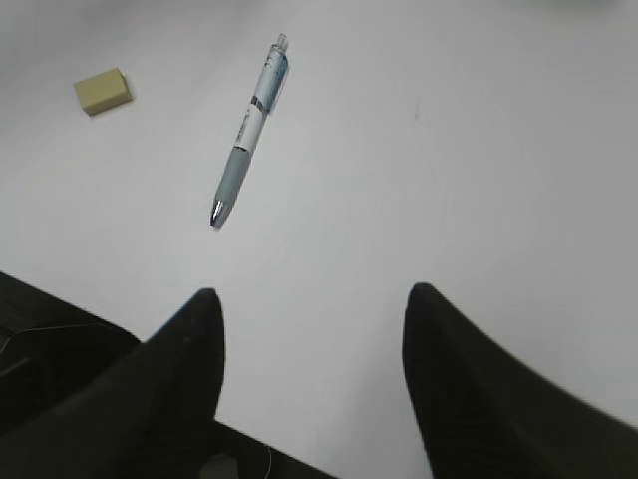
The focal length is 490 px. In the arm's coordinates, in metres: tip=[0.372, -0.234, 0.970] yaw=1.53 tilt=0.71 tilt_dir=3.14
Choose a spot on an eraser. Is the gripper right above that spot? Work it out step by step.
Eraser: pixel (105, 90)
Spot straight below the gripper: (319, 346)
Gap right in the picture ≈ -0.142 m
Gap up in the picture ≈ 0.167 m
Picture right, in the arm's axes = (cos(yaw), sin(yaw)) = (cos(1.53), sin(1.53)) = (0.041, 0.999)
Picture up, in the arm's axes = (-sin(yaw), cos(yaw)) = (-0.999, 0.041)
Move = gap right × picture right + gap up × picture up = -0.142 × (0.041, 0.999) + 0.167 × (-0.999, 0.041) = (-0.173, -0.135) m
Target = tip + move = (0.372, -0.234) + (-0.173, -0.135) = (0.199, -0.369) m
Distance to move = √((-0.173)² + (-0.135)²) = 0.219 m
Lined up (within 0.02 m)? 0.219 ≥ 0.02, so no
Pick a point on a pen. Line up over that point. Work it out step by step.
Pen: pixel (275, 67)
Spot straight below the gripper: (319, 346)
Gap right in the picture ≈ -0.029 m
Gap up in the picture ≈ 0.188 m
Picture right, in the arm's axes = (cos(yaw), sin(yaw)) = (cos(1.53), sin(1.53)) = (0.041, 0.999)
Picture up, in the arm's axes = (-sin(yaw), cos(yaw)) = (-0.999, 0.041)
Move = gap right × picture right + gap up × picture up = -0.029 × (0.041, 0.999) + 0.188 × (-0.999, 0.041) = (-0.189, -0.021) m
Target = tip + move = (0.372, -0.234) + (-0.189, -0.021) = (0.183, -0.255) m
Distance to move = √((-0.189)² + (-0.021)²) = 0.190 m
Lined up before the move (within 0.02 m)? 0.190 ≥ 0.02, so no
